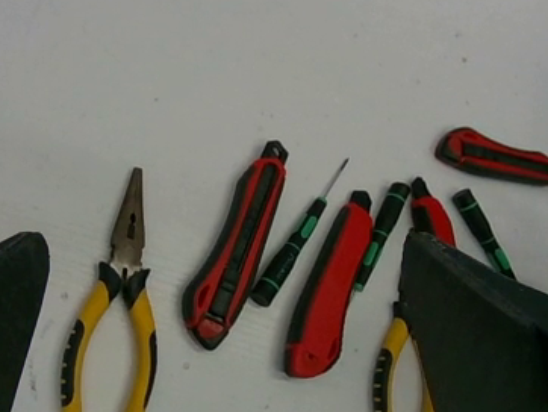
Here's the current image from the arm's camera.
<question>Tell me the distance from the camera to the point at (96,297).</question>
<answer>362 millimeters</answer>
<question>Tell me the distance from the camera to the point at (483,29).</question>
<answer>603 millimeters</answer>
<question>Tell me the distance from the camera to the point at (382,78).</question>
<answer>525 millimeters</answer>
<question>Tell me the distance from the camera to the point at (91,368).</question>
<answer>362 millimeters</answer>
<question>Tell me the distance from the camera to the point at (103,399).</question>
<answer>361 millimeters</answer>
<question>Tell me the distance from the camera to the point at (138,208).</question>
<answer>389 millimeters</answer>
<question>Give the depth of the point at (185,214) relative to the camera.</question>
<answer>412 millimeters</answer>
